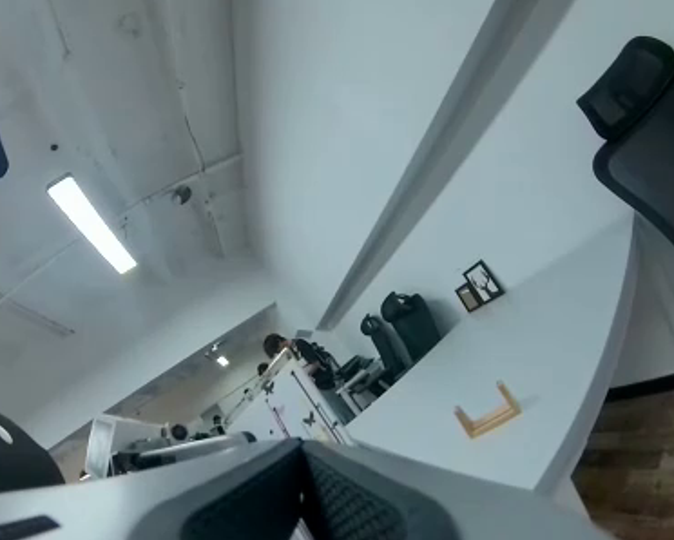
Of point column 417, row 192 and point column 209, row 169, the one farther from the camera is point column 209, row 169.
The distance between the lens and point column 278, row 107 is 5.5 feet.
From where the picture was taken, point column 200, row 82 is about 5.5 feet away.
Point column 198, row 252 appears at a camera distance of 11.3 feet.
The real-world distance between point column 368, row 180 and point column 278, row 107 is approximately 2.8 feet.
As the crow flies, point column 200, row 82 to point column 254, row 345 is 12.9 feet.
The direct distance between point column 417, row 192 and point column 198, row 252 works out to 10.0 feet.
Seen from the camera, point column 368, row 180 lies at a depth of 4.7 feet.
